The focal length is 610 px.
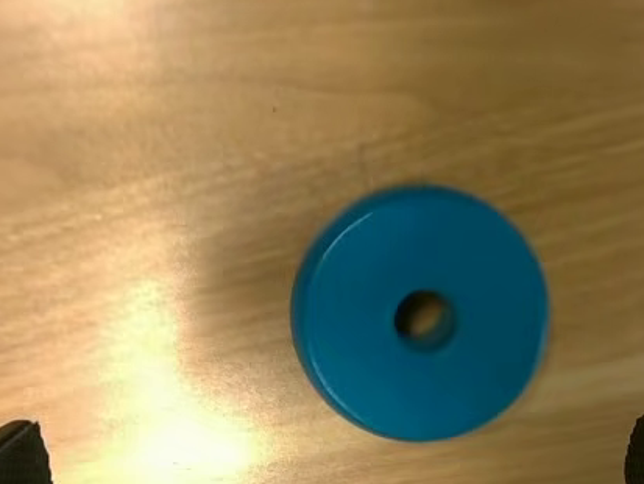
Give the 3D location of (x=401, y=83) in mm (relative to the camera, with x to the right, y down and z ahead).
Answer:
(22, -43, 166)

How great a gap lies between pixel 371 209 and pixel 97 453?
0.10 meters

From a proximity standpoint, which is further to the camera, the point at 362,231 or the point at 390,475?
the point at 390,475

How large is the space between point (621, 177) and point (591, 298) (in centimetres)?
3.5

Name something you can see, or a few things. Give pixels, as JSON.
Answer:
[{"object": "dark blue ring", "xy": [370, 348]}]

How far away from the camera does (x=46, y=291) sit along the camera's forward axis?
170 mm

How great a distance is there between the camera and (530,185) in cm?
16.9

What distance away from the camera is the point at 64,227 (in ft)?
0.55

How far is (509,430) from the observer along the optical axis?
17.6cm

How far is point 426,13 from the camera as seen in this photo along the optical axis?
16.4 cm

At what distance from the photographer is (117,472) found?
175 millimetres

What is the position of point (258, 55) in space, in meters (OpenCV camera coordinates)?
(-0.017, -0.051, 0.165)

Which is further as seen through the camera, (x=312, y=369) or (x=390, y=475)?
(x=390, y=475)

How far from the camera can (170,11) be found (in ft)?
0.54

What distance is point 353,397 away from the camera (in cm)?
15.4

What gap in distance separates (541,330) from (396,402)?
4.1 centimetres
